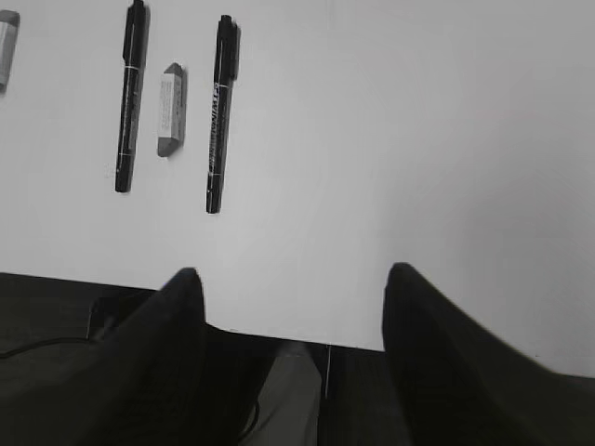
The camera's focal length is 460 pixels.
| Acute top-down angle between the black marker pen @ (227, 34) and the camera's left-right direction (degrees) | 86 degrees |
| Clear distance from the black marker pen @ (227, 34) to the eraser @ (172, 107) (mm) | 21 mm |
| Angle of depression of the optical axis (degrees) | 82 degrees |
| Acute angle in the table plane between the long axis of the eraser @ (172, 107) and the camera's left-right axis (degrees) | 86 degrees |
